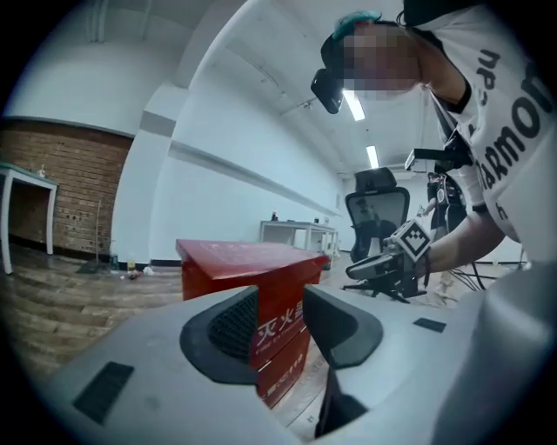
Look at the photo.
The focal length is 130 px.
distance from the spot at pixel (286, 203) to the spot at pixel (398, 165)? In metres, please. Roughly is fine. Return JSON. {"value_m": 3.8}
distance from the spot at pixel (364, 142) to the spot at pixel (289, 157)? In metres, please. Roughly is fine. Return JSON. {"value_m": 2.4}
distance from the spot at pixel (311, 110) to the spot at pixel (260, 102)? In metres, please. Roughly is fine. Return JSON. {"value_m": 1.2}
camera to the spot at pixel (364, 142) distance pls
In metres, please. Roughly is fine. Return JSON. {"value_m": 3.1}
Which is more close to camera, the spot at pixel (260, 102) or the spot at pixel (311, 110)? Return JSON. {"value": "spot at pixel (260, 102)"}
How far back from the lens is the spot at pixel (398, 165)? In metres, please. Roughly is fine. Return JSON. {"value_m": 3.2}
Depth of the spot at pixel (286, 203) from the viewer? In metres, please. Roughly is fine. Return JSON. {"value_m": 2.8}
